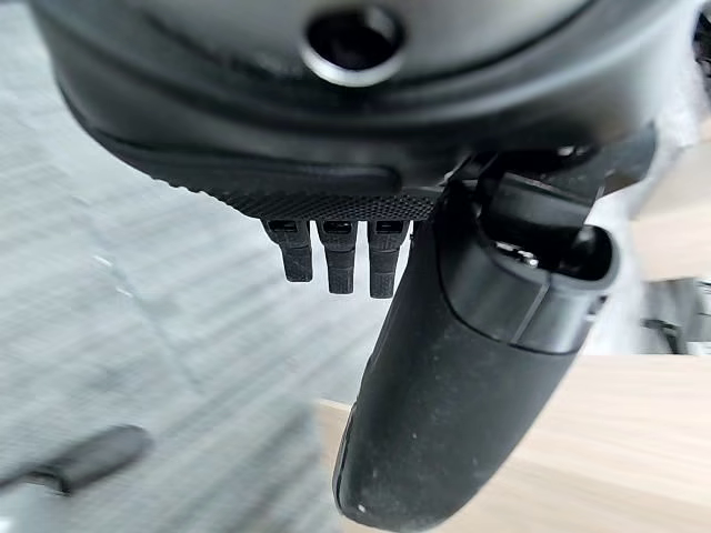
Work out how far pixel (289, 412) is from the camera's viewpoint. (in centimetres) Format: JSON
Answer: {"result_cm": 64.1}
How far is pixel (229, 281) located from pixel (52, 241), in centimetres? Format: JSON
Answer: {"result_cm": 24.7}
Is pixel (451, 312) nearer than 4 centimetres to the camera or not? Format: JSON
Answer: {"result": false}
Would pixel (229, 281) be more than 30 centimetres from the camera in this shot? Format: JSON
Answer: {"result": true}
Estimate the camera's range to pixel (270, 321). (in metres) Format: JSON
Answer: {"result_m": 0.645}
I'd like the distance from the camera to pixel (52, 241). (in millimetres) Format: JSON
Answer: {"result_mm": 487}
